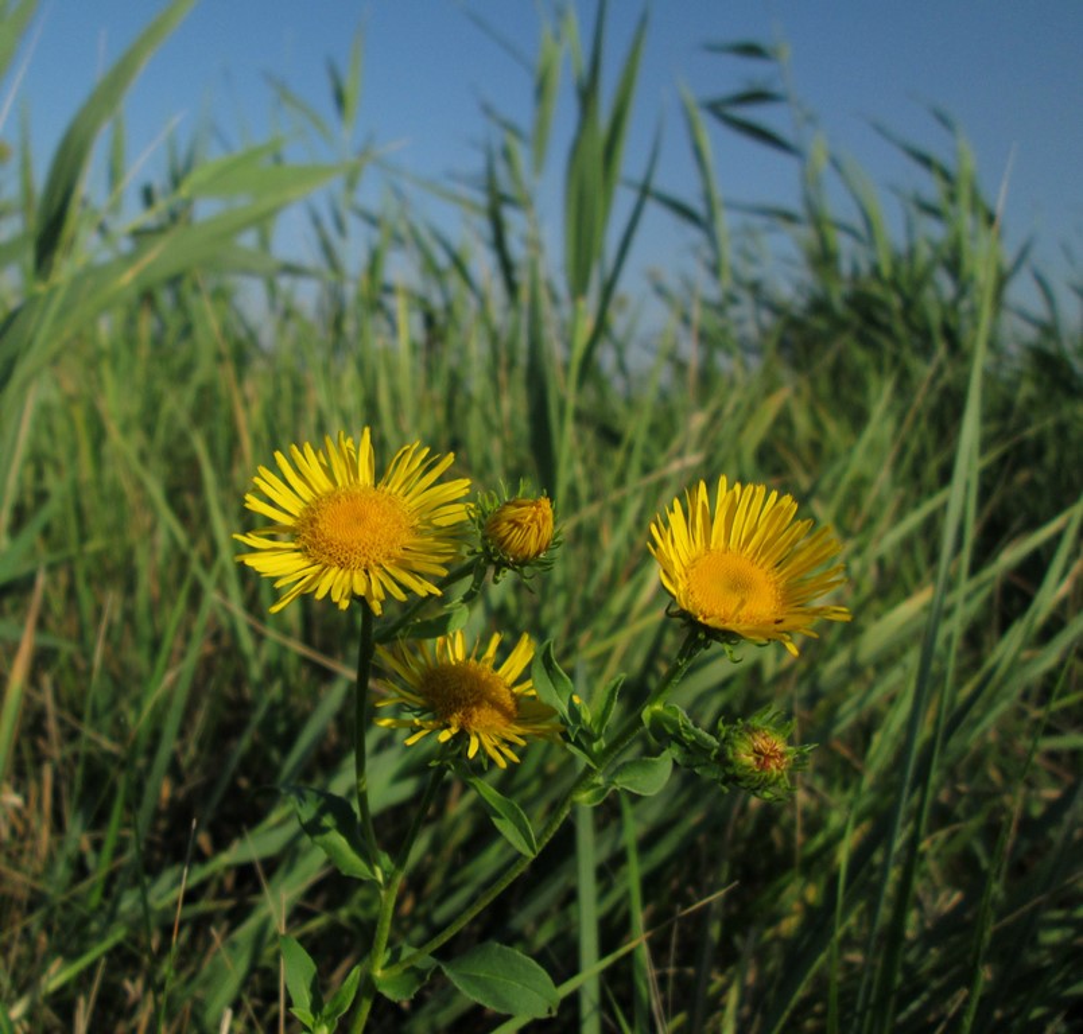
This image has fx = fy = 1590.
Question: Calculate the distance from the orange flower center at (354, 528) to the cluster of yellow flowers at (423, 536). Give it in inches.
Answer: about 0.4 in

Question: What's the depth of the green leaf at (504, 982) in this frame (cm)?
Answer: about 21.9 cm

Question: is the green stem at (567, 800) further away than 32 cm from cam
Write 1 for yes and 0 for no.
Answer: 0

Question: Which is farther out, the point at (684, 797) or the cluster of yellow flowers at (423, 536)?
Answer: the point at (684, 797)

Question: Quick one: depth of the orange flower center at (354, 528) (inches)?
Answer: about 8.7 in

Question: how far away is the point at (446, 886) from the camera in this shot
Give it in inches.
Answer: about 12.1 in

